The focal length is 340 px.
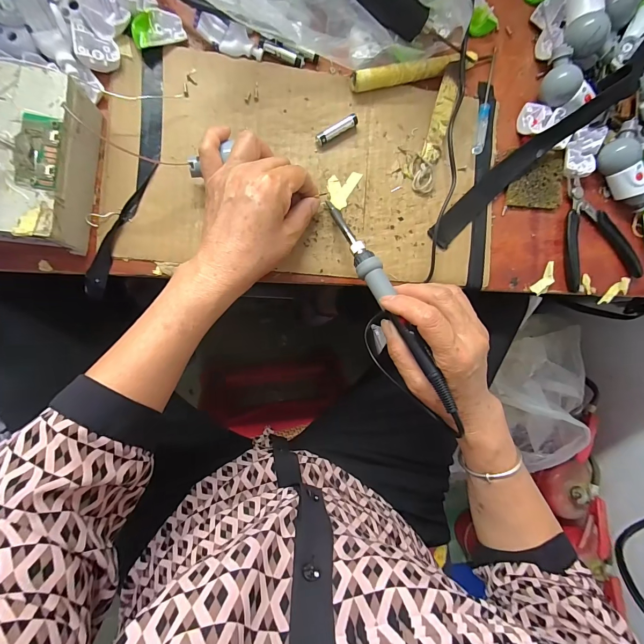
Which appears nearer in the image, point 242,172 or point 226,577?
point 226,577

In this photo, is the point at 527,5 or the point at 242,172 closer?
the point at 242,172

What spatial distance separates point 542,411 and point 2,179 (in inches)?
26.88

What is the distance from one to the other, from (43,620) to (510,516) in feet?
1.144

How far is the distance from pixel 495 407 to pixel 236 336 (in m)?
0.845

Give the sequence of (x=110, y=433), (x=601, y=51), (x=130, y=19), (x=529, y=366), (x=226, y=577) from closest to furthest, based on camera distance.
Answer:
(x=226, y=577) → (x=110, y=433) → (x=130, y=19) → (x=601, y=51) → (x=529, y=366)

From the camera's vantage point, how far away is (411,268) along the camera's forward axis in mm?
337

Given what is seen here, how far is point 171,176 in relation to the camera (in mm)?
302

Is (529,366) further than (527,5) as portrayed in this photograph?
Yes

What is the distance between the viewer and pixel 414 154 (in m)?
0.331

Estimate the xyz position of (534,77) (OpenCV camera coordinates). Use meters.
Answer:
(0.223, -0.257, 0.357)

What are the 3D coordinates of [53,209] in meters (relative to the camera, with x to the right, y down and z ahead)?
(-0.196, -0.082, 0.248)

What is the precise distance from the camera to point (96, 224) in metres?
0.294

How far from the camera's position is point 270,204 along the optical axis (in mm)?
248

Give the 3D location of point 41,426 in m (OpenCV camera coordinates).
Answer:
(-0.182, 0.068, 0.220)

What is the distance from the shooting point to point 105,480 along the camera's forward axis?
0.229 m

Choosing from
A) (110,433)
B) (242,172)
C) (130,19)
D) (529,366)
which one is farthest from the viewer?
(529,366)

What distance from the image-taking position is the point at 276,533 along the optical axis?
0.226m

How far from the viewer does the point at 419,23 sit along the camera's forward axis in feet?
1.027

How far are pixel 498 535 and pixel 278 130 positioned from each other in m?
0.435

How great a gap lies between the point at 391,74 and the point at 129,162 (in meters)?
0.251

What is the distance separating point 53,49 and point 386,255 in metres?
0.322

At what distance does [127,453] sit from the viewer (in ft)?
0.788
